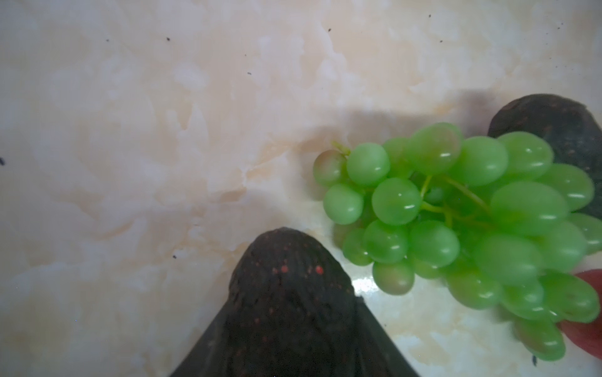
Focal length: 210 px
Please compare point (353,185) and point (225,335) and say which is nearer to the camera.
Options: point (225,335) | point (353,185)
point (225,335)

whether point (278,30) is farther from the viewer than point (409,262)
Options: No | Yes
Yes

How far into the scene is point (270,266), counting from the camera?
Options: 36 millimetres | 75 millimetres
75 millimetres

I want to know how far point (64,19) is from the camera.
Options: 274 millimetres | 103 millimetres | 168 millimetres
103 millimetres

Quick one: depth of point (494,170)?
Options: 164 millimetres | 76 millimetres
76 millimetres

